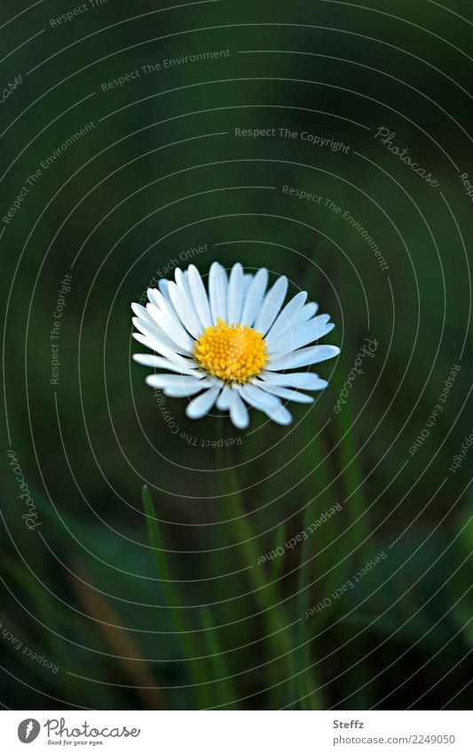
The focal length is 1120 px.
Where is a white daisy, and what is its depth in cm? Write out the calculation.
Location: (232, 342)
Edge pixels: (133, 321), (330, 358)
Apparent span = √((330 - 133)² + (358 - 321)²) = 200 px
Physical span ≈ 2.2 cm
Distance from the camera = focal length × physical span / apparent span = 1120 × 2.2 / 200 = 12.3 cm
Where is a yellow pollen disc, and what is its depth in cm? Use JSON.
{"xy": [231, 352], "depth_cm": 12.3}
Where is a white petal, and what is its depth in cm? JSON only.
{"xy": [303, 358], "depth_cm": 12.3}
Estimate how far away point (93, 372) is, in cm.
14.9
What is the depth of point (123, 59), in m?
0.161
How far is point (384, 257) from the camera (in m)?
0.159
